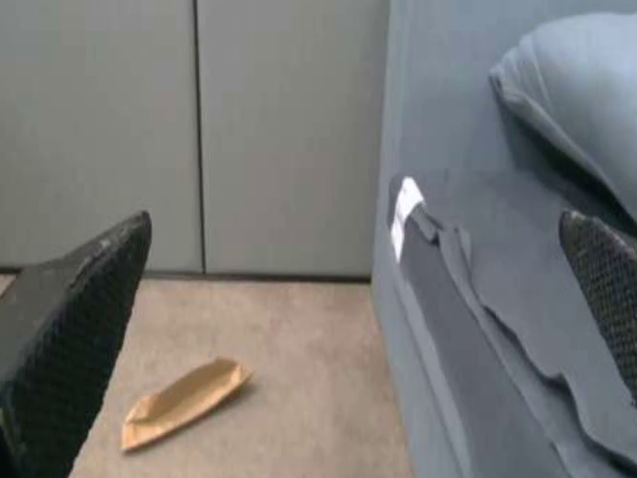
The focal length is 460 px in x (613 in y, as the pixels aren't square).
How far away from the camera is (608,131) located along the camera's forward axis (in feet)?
1.866

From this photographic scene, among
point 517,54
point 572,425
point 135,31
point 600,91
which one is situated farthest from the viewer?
point 135,31

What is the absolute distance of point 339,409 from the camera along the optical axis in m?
0.820

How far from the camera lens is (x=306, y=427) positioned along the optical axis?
78.2 centimetres

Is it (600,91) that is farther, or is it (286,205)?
(286,205)

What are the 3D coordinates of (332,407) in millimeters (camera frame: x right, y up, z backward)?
(24, -221, -823)

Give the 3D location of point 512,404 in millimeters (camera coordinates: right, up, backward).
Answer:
(163, -104, -393)

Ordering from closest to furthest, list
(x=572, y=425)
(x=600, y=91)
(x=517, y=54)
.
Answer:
(x=572, y=425)
(x=600, y=91)
(x=517, y=54)

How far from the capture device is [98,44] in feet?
3.102

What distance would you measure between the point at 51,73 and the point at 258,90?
1.419 ft

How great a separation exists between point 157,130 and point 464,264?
73.8 cm

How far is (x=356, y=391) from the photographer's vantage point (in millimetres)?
859

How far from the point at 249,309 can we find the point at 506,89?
0.618 m

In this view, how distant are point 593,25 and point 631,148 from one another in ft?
0.698

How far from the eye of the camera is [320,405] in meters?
0.825

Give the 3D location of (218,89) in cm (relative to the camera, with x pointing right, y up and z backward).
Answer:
(-21.5, 24.0, -98.8)

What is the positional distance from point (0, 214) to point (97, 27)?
0.410m

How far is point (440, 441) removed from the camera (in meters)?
0.571

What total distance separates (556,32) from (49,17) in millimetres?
944

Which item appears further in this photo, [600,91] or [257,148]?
[257,148]

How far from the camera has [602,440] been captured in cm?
31.7

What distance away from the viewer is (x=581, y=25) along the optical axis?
2.254 ft
